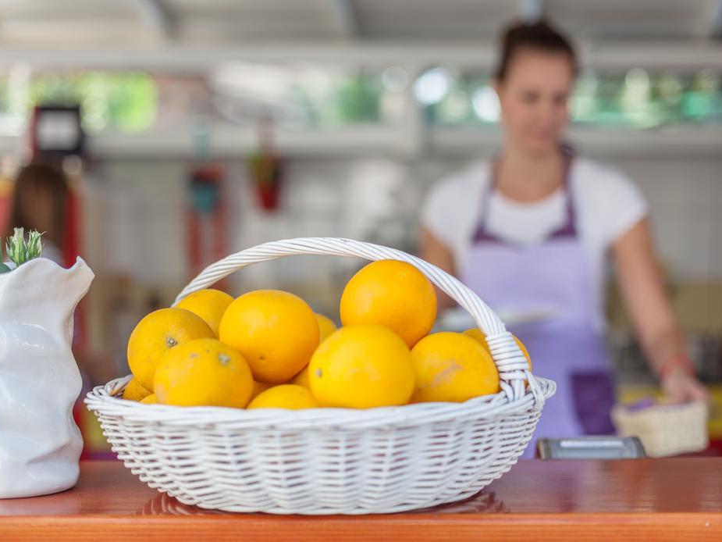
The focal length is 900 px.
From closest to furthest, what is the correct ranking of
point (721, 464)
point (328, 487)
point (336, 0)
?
point (328, 487) → point (721, 464) → point (336, 0)

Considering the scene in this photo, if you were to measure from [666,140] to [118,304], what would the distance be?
275cm

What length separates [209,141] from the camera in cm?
417

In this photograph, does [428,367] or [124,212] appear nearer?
[428,367]

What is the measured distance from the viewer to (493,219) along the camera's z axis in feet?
8.06

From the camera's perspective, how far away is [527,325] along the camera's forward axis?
7.20 ft

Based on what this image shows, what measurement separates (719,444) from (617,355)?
1.35 m

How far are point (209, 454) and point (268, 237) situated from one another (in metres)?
3.86

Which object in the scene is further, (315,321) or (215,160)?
(215,160)

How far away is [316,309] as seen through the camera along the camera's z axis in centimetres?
443

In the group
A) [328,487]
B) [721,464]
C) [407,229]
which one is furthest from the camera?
[407,229]

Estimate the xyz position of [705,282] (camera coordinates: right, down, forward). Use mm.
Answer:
(1741, 57, 4572)

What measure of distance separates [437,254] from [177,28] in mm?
2216

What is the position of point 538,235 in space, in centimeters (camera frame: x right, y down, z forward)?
(48, -10, 242)

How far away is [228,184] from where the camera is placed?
4.63 metres

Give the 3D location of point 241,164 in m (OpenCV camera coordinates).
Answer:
(-0.61, -0.55, 4.63)

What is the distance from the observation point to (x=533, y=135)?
229 centimetres

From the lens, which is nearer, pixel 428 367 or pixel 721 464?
pixel 428 367

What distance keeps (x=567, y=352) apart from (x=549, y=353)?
49 mm

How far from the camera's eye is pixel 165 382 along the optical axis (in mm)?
850

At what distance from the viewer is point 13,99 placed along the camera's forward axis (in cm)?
430

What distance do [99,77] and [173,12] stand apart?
0.54 m

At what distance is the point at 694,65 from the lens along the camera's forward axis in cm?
407
